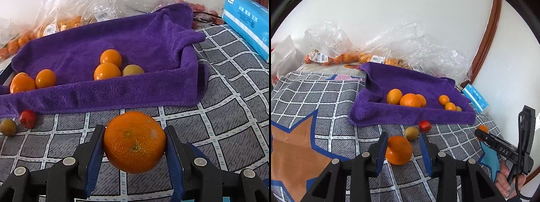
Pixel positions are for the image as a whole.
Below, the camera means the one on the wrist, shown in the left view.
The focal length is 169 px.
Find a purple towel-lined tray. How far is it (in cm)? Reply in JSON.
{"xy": [104, 95], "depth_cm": 17.9}
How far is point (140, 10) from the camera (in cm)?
35.4
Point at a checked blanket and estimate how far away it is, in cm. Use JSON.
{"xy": [255, 119], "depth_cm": 12.6}
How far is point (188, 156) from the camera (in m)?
0.081
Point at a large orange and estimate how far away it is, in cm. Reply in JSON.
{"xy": [134, 142], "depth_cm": 9.4}
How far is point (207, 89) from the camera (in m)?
0.182
